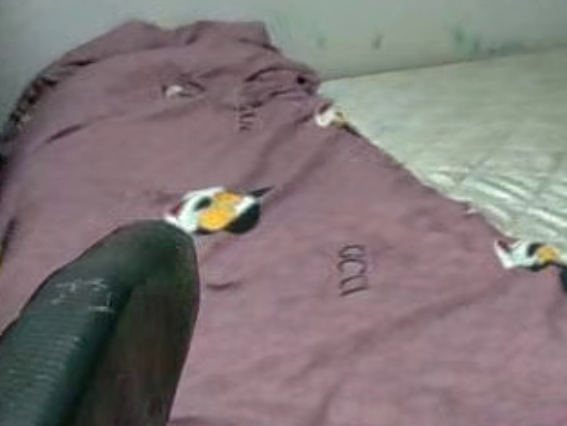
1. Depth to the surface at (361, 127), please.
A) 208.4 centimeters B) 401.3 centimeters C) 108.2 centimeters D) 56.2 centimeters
C
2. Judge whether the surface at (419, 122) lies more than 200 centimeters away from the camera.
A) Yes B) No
B
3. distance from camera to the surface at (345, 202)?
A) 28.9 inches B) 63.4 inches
A
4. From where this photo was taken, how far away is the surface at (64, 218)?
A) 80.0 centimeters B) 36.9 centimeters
A
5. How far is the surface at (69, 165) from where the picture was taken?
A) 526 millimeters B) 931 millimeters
B
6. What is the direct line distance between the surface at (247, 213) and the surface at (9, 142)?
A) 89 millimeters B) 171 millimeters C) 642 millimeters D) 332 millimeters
C
